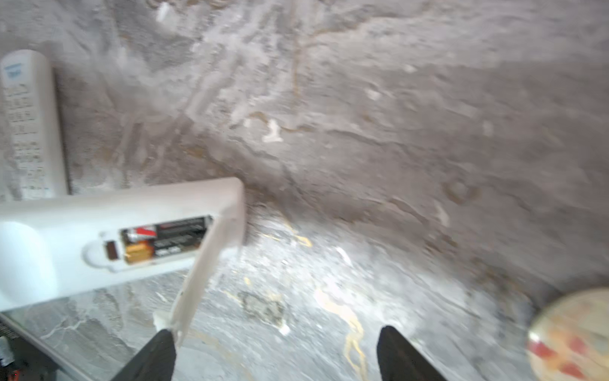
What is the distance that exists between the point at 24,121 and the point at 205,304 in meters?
0.221

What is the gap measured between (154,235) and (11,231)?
55 millimetres

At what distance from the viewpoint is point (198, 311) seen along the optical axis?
0.615ft

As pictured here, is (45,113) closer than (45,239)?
No

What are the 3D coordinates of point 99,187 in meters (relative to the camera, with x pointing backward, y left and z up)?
(-0.206, 0.186, 0.003)

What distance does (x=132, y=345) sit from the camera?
213 millimetres

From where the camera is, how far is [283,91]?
154 mm

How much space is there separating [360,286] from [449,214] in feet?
0.197

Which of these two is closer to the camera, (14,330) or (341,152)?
(341,152)

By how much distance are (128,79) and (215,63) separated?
82 mm

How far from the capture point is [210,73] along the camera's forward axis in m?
0.166

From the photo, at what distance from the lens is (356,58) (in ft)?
0.466

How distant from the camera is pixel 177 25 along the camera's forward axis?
169 millimetres

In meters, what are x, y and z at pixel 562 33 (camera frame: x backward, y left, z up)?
(-0.121, -0.105, 0.060)

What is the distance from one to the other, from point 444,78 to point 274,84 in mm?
89

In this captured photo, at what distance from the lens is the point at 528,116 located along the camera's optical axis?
12.6 cm

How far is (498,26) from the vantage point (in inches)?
4.97

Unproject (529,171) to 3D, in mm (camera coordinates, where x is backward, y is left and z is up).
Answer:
(-128, -100, 8)

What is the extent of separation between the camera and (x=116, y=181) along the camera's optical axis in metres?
0.199

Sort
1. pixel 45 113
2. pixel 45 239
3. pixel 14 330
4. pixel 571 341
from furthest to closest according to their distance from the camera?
pixel 14 330 > pixel 45 113 > pixel 571 341 > pixel 45 239

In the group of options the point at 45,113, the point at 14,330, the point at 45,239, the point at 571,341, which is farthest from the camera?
the point at 14,330

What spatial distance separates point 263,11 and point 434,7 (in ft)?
0.298

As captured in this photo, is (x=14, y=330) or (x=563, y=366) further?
(x=14, y=330)
